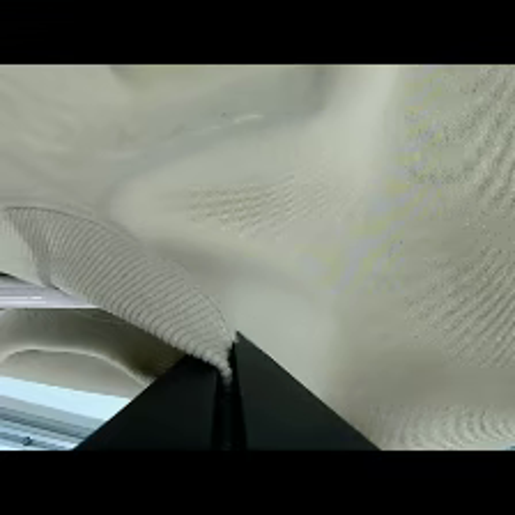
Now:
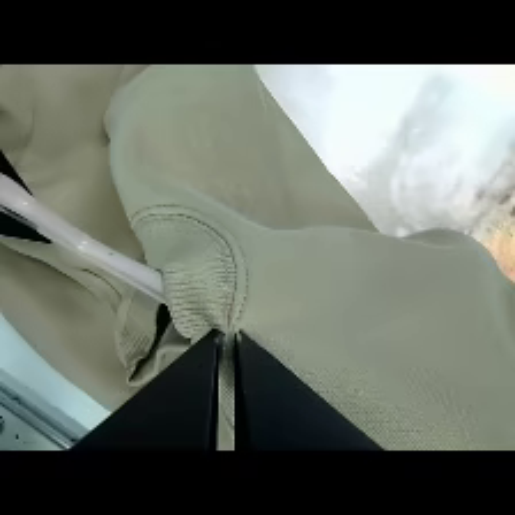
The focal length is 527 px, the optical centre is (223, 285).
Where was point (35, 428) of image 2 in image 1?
out of view
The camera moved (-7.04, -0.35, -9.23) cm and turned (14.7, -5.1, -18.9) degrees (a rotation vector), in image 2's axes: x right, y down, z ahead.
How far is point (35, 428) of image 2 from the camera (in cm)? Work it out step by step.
Same point in image 1: out of view, so can't triangulate
Estimated depth ≈ 55.5 cm
